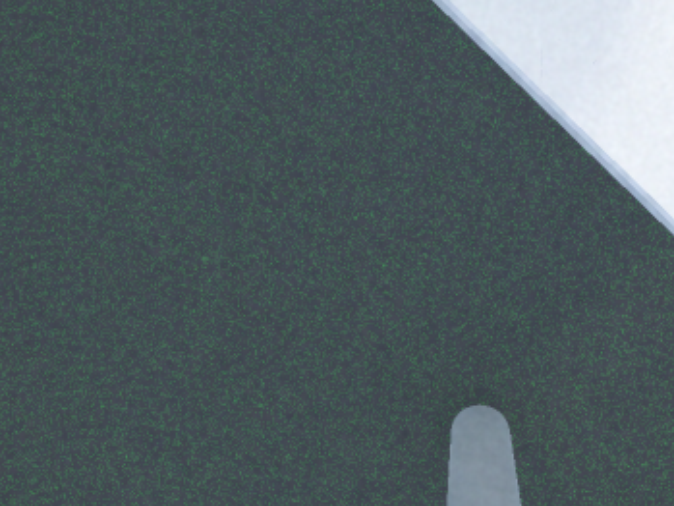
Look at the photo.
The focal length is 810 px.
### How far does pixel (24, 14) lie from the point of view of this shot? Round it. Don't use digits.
One hundred thirty centimetres.

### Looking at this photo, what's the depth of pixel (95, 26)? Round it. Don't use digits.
One hundred twenty-eight centimetres.

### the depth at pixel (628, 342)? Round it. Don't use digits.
One hundred twenty-one centimetres.

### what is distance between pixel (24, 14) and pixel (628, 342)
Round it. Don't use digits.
One hundred eight centimetres.

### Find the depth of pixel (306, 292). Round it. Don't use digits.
One hundred twenty-eight centimetres.

